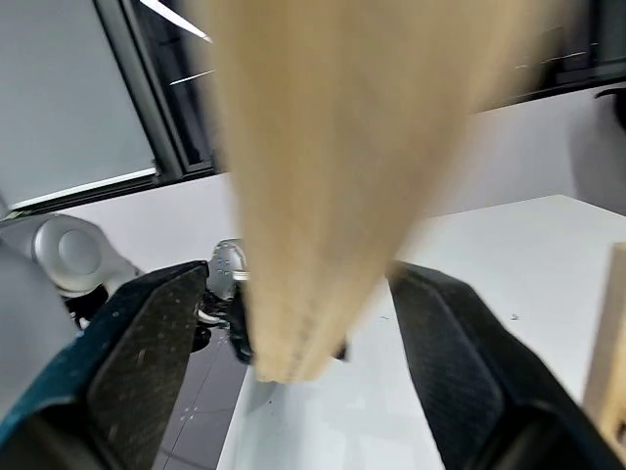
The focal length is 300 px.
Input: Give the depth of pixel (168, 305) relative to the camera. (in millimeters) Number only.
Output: 77
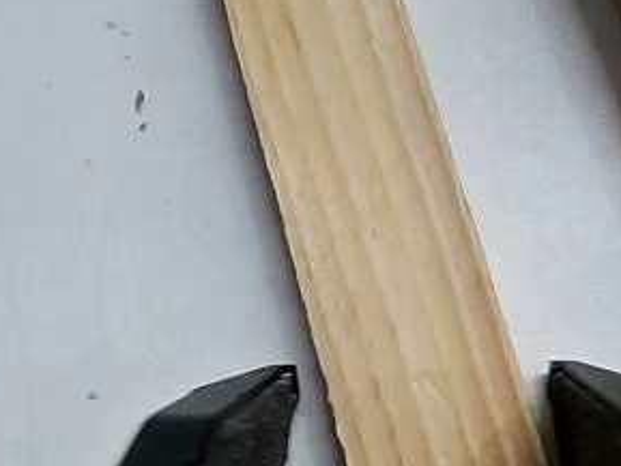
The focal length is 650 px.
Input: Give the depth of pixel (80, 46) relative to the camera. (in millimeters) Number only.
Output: 130
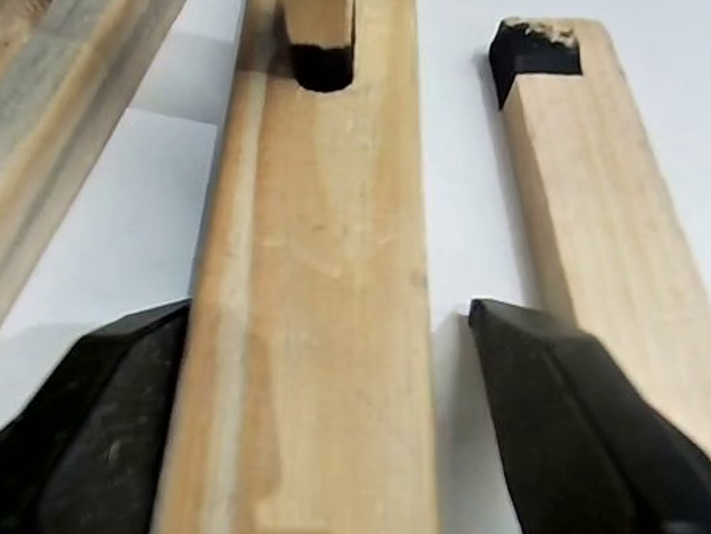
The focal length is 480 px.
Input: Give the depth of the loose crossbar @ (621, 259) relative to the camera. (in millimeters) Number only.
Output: 102
